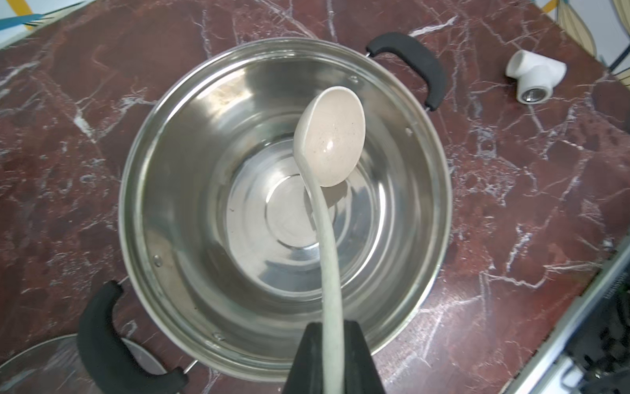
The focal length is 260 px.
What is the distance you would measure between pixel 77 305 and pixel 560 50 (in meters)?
0.718

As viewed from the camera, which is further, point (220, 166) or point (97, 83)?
point (97, 83)

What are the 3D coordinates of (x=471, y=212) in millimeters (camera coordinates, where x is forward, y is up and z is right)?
(328, -19, 201)

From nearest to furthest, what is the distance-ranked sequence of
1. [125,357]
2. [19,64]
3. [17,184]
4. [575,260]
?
[125,357] → [575,260] → [17,184] → [19,64]

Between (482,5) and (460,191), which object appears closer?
(460,191)

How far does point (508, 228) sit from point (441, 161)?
7.29 inches

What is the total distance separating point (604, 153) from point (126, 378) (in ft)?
1.882

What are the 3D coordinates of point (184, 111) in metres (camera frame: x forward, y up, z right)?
(0.237, 0.071, -0.113)

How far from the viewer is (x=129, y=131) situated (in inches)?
13.78

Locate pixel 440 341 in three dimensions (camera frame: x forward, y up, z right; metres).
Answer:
(0.300, -0.152, 0.143)

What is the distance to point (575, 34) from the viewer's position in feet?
1.403

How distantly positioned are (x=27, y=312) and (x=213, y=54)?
0.349 metres

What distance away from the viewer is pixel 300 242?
32.0 cm

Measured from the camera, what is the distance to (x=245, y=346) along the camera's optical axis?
0.210m

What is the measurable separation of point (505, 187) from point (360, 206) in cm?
19.5

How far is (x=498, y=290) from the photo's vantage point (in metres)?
0.309

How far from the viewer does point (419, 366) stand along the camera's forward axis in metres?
0.295

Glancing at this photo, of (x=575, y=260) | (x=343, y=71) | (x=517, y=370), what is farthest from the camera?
(x=575, y=260)

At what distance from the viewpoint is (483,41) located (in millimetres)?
379

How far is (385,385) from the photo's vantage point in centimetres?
29.2

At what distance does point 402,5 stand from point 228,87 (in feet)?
1.044

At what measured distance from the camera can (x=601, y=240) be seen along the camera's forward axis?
1.046ft

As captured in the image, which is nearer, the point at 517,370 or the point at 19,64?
the point at 517,370
